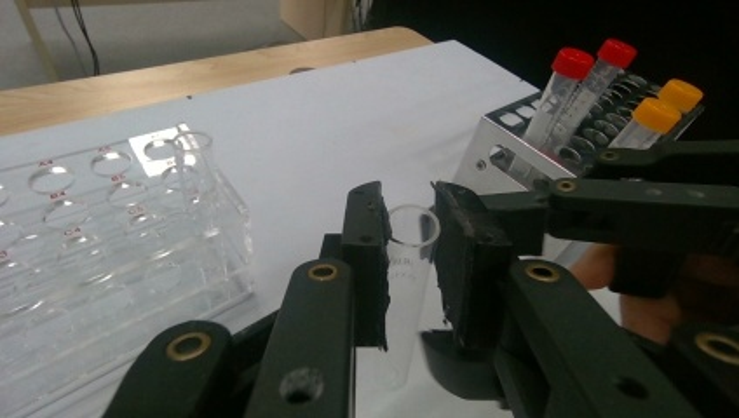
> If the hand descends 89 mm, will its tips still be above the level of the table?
Yes
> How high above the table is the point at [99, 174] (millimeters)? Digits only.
71
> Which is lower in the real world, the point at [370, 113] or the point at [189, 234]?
point at [370, 113]
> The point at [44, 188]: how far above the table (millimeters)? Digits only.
70
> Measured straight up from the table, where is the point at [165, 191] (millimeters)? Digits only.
71
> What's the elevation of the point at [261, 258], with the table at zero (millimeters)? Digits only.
0
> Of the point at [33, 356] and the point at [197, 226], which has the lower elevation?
point at [33, 356]
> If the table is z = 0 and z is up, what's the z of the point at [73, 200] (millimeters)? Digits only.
71
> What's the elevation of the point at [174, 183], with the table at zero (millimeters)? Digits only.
71
